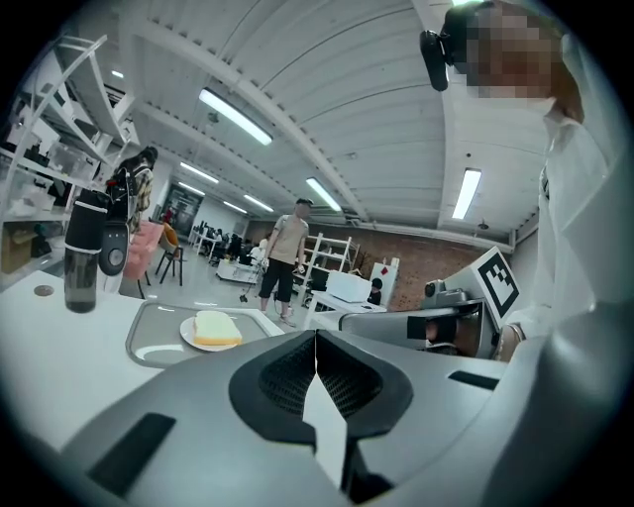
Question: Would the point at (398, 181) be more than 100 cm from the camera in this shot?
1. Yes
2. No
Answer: 1.

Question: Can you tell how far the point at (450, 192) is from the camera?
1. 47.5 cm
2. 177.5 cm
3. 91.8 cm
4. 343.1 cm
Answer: 2.

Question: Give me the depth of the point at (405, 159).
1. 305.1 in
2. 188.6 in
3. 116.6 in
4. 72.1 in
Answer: 4.

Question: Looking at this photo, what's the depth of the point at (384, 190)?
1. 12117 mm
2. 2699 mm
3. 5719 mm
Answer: 2.

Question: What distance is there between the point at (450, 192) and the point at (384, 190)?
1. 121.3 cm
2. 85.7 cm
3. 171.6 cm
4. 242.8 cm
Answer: 1.

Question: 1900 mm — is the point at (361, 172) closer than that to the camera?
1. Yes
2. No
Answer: 2.

